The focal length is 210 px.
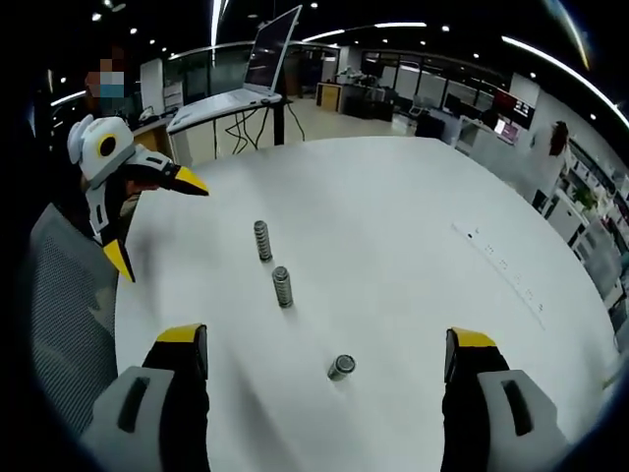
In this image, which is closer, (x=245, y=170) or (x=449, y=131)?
(x=245, y=170)

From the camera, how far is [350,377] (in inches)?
6.43

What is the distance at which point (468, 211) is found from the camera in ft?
1.258

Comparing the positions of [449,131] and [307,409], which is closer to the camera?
[307,409]

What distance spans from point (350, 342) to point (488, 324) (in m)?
0.198

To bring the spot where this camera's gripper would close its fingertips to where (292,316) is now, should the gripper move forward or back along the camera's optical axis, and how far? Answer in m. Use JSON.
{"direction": "forward", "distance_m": 0.080}

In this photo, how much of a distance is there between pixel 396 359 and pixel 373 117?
520.3 cm

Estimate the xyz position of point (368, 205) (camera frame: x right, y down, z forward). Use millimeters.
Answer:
(80, -62, 356)

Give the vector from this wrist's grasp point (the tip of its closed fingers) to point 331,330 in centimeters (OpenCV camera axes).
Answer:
(0.6, 3.0, 7.2)

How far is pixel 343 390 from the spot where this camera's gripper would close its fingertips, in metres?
0.082

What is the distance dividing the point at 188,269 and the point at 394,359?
266 mm

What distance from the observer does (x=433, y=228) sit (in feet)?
1.071

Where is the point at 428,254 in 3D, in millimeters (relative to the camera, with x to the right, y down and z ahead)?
(158, 20, 283)

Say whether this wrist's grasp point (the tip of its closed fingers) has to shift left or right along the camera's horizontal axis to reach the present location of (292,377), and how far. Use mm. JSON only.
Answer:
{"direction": "left", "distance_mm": 31}

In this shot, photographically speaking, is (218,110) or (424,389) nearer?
(424,389)

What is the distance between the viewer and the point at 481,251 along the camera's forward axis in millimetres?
297

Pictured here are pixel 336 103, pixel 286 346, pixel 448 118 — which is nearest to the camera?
pixel 286 346

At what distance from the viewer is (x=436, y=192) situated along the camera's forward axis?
0.425m

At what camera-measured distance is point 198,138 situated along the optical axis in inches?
110.15

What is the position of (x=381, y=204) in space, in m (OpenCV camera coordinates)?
(0.107, -0.066, 0.362)

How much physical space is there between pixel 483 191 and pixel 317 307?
0.608 m

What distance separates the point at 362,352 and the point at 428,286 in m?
0.125

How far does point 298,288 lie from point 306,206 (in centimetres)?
15.6

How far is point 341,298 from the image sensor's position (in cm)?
22.5

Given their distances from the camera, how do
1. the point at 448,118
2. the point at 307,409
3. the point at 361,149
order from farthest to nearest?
the point at 448,118
the point at 361,149
the point at 307,409

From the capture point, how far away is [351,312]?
0.702 feet

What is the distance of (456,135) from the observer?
5.732ft
